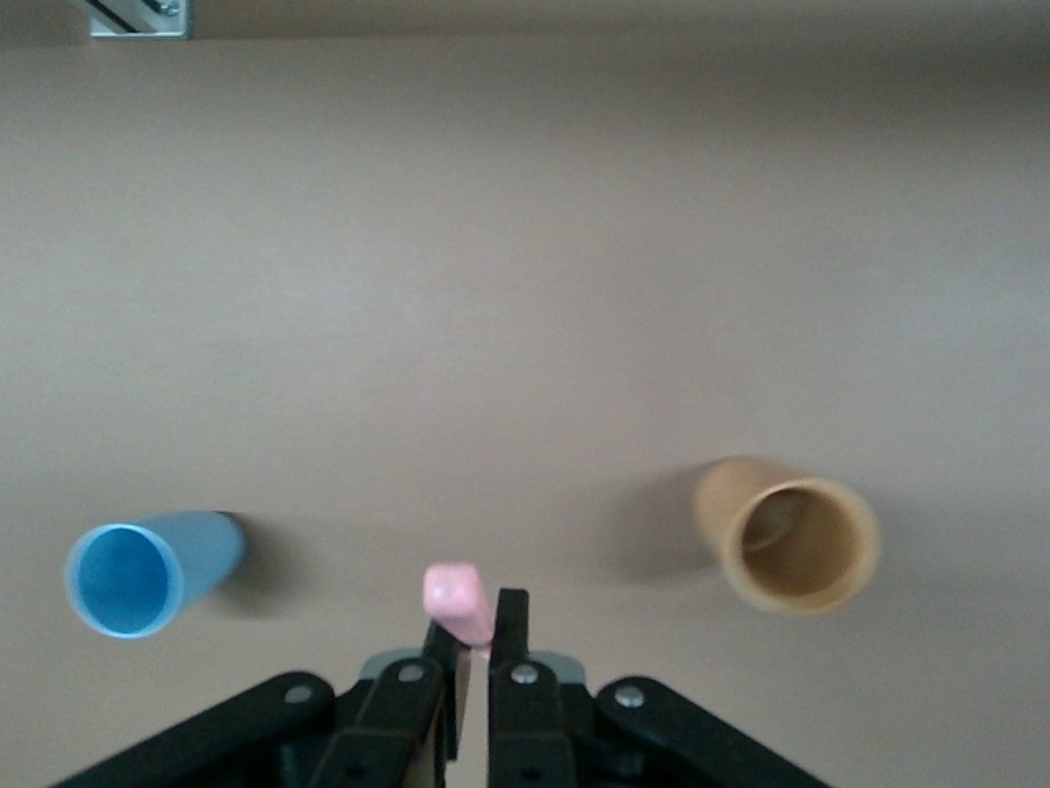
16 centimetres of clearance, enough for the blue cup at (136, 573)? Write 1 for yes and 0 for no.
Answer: 1
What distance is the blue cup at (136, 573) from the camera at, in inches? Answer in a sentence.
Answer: The range from the camera to the blue cup at (136, 573) is 18.9 inches.
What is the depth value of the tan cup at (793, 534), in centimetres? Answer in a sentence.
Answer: Looking through the camera, the tan cup at (793, 534) is about 47.0 centimetres away.
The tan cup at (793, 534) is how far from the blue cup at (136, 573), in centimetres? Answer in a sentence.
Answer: The Euclidean distance from the blue cup at (136, 573) to the tan cup at (793, 534) measures 49.8 centimetres.
